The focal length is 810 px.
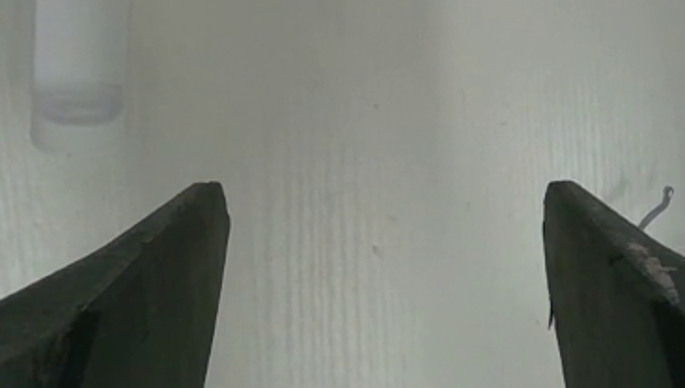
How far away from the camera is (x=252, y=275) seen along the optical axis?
31.5cm

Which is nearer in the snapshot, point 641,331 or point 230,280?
point 641,331

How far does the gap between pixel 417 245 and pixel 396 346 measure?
42 mm

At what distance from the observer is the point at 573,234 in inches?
4.86

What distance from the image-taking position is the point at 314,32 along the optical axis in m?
0.311

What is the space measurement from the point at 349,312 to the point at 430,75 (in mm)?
101

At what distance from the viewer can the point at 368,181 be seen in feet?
1.066

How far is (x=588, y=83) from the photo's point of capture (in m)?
0.351

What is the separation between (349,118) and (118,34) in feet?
0.310

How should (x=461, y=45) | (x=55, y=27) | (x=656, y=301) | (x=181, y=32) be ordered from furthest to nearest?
(x=461, y=45) → (x=181, y=32) → (x=55, y=27) → (x=656, y=301)

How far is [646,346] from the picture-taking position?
0.296 ft

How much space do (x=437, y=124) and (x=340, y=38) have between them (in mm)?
54

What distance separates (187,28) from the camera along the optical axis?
296mm

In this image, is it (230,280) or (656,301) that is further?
(230,280)

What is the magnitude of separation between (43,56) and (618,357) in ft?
0.717

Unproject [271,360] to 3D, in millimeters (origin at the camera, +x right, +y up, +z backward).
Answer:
(-26, -63, -321)

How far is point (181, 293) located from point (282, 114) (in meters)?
0.194

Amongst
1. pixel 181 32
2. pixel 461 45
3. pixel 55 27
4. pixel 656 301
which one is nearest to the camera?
pixel 656 301

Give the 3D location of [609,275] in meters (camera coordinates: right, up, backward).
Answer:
(0.034, -0.010, -0.104)

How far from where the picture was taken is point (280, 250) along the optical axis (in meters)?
0.317

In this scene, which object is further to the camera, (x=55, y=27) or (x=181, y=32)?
(x=181, y=32)

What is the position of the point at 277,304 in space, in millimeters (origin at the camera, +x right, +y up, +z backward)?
(-24, -42, -319)

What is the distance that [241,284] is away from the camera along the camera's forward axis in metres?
0.314
